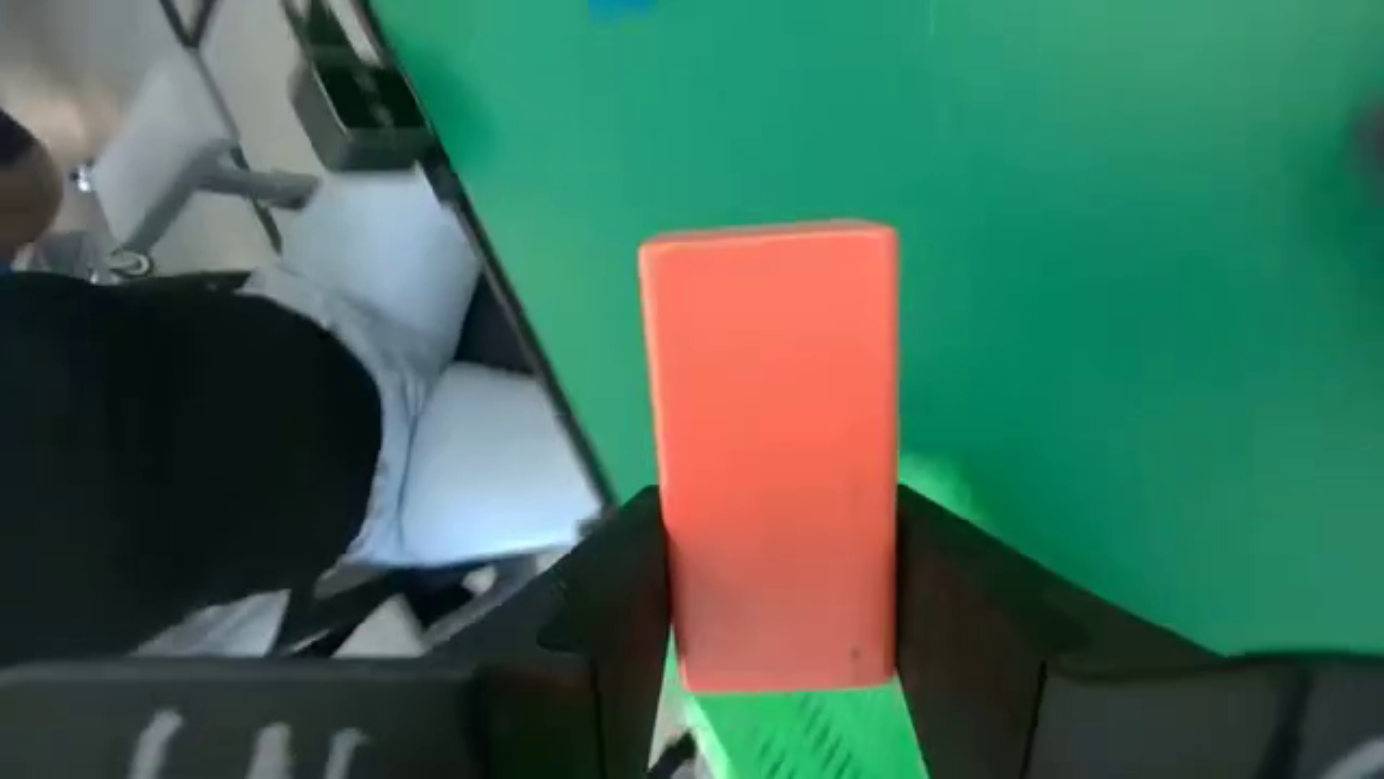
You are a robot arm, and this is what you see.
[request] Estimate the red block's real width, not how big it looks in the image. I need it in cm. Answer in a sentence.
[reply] A grasp on the red block requires a jaw opening of about 2.9 centimetres.
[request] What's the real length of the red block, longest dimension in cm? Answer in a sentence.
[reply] Lengthwise, the red block comes in at around 5.9 centimetres.
